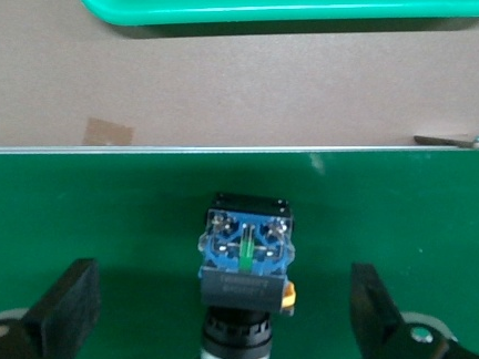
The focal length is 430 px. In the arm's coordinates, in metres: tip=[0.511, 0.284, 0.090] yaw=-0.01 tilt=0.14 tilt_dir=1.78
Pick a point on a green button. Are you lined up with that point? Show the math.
Green button: at (245, 262)
Where the gripper would land: (228, 273)
Error right in the picture ≈ 0.007 m
Error up in the picture ≈ 0.011 m
Picture right, in the arm's axes = (cos(yaw), sin(yaw)) = (cos(-0.01), sin(-0.01)) = (1.000, -0.010)
Picture up, in the arm's axes = (-sin(yaw), cos(yaw)) = (0.010, 1.000)
Move = error right * picture right + error up * picture up = 0.007 * (1.000, -0.010) + 0.011 * (0.010, 1.000) = (0.007, 0.011) m
Target = tip + move = (0.511, 0.284) + (0.007, 0.011) = (0.518, 0.295) m
Length of the move = sqrt(0.007^2 + 0.011^2) = 0.013 m
Lined up (within 0.02 m)? 0.013 < 0.02, so yes
